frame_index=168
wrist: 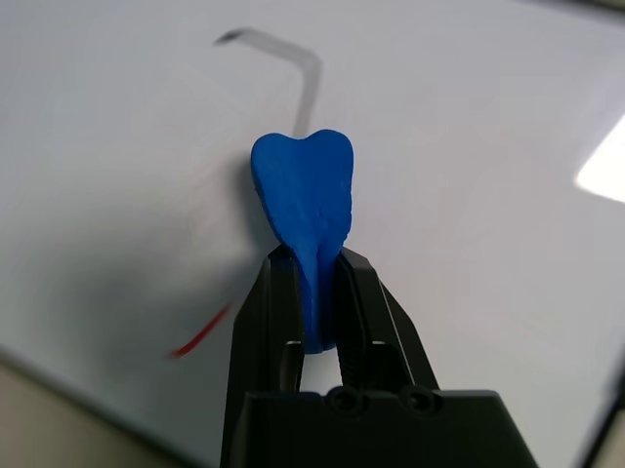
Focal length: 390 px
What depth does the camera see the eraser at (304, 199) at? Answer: roughly 12.3 centimetres
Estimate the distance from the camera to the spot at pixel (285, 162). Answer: roughly 12.4 centimetres
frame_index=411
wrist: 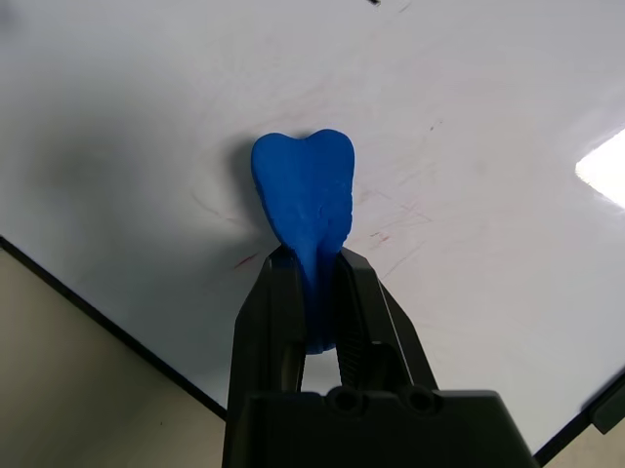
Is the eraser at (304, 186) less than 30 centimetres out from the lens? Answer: yes
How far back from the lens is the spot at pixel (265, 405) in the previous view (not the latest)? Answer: roughly 6.3 centimetres
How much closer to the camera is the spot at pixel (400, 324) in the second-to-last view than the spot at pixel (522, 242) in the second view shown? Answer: 7.8 centimetres
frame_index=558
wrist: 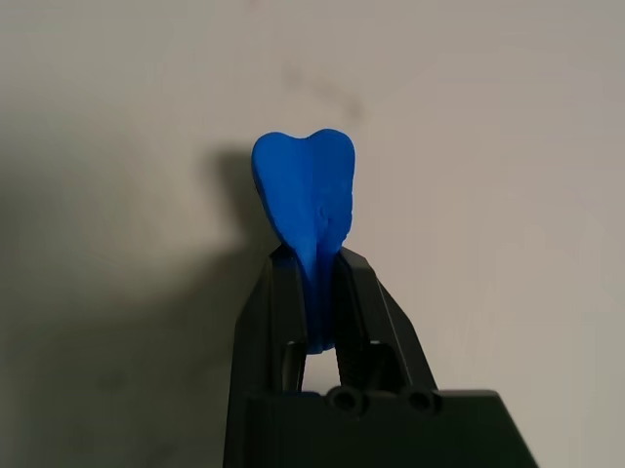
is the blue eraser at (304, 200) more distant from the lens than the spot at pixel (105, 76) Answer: no
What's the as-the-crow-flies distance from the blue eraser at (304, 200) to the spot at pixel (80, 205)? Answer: roughly 9.1 centimetres
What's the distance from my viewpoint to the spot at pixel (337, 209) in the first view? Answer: roughly 12.5 centimetres
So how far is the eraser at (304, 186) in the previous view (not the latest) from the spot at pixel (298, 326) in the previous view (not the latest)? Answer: roughly 5.9 centimetres
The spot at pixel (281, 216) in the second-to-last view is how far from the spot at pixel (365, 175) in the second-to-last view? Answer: roughly 5.6 centimetres
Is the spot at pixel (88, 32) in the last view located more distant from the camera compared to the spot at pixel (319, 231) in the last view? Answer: yes
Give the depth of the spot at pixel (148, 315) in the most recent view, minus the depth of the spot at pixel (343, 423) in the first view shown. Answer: 8.9 centimetres
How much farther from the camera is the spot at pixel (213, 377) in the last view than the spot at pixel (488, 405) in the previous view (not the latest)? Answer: 8.9 centimetres
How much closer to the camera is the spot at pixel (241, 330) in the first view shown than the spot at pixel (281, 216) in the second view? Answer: 3.8 centimetres
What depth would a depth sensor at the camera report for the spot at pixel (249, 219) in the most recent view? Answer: roughly 16.0 centimetres
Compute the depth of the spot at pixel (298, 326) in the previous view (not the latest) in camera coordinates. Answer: roughly 8.6 centimetres
